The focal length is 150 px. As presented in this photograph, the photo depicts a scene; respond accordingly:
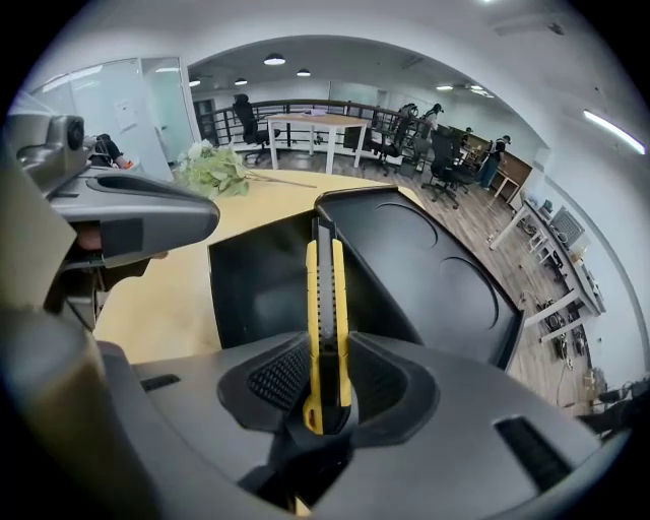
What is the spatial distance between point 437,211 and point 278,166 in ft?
7.472

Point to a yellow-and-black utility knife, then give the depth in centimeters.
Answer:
(328, 304), 9.7 centimeters

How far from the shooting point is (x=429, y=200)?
1800 mm

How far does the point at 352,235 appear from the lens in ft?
0.449

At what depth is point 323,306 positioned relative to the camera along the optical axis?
9.6cm

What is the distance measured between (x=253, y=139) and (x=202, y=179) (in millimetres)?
2429

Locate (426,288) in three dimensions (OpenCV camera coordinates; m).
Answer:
(0.078, 0.024, 0.112)

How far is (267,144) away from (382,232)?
2989mm

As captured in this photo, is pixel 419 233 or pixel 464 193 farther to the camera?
pixel 464 193

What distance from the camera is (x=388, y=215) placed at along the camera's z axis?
0.161 metres

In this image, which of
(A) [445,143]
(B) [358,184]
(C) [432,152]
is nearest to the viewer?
(B) [358,184]

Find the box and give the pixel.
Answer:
[258, 280]

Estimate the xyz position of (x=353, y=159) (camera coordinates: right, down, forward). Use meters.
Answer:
(0.432, -1.742, 2.415)

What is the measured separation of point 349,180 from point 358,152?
219.4 cm

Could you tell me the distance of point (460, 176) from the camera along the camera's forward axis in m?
1.546

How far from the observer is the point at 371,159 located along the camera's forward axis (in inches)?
96.69

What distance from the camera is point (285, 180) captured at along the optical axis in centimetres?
33.8

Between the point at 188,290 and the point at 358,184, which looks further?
the point at 358,184

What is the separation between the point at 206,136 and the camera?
7.279 feet
